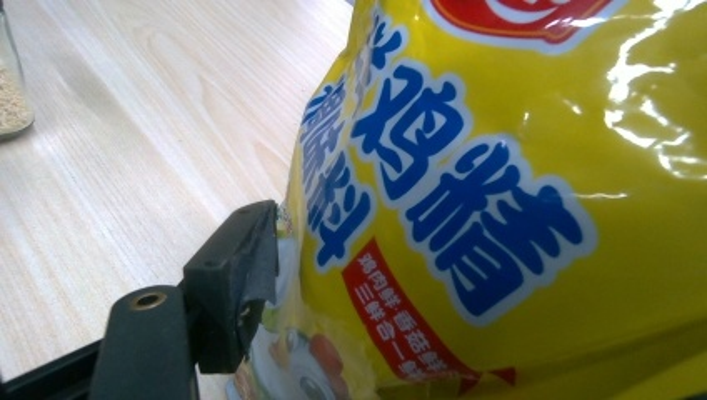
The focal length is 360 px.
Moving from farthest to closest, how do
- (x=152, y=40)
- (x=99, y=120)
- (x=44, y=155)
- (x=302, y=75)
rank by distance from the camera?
(x=302, y=75) → (x=152, y=40) → (x=99, y=120) → (x=44, y=155)

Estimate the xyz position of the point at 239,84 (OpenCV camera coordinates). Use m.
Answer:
(-0.098, -0.099, 0.311)

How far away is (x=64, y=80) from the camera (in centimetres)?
24.0

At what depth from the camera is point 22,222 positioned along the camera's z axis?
0.171m

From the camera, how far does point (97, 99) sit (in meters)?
0.240

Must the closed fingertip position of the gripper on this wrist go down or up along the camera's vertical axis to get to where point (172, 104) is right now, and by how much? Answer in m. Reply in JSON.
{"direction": "up", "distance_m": 0.076}

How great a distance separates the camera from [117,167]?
0.689ft

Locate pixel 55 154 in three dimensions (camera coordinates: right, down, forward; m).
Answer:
(-0.166, -0.025, 0.201)

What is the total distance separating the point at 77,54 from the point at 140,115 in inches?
3.07

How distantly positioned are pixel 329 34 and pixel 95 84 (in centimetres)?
28.0

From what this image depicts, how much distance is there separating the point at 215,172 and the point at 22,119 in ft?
0.336

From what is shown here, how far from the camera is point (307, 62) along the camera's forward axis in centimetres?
38.2

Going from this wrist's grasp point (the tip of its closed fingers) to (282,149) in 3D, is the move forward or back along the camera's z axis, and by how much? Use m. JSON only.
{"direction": "forward", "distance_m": 0.162}

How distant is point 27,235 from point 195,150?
100 millimetres

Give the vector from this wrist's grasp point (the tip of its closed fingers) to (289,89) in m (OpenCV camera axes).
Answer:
(-0.067, -0.109, 0.222)

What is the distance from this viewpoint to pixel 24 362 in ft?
0.452

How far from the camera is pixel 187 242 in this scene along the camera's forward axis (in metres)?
0.195

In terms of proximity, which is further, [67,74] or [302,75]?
[302,75]

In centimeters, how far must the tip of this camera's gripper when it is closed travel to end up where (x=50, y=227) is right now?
16.6

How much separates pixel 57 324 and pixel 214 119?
16.5cm

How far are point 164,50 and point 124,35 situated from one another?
32mm

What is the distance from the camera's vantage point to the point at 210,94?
0.942 ft

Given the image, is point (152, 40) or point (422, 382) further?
point (152, 40)

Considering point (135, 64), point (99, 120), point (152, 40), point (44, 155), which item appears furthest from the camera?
point (152, 40)

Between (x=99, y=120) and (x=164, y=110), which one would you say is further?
(x=164, y=110)

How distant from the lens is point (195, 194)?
21.8 cm

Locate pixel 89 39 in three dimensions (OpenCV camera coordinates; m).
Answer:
(-0.204, -0.124, 0.278)
